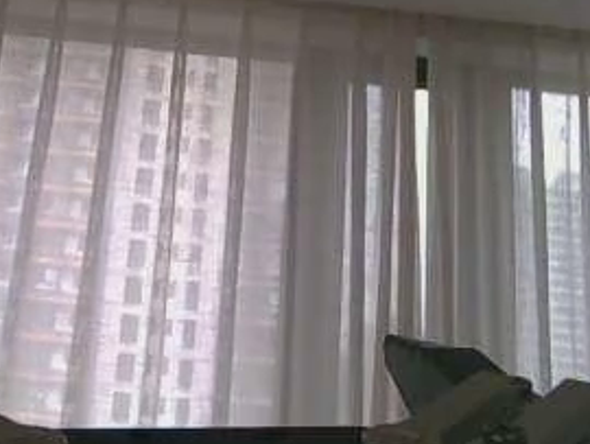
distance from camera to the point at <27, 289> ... 2.32m
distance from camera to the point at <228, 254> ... 2.45m
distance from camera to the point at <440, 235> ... 2.63m
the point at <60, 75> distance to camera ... 2.45m
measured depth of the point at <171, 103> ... 2.51m
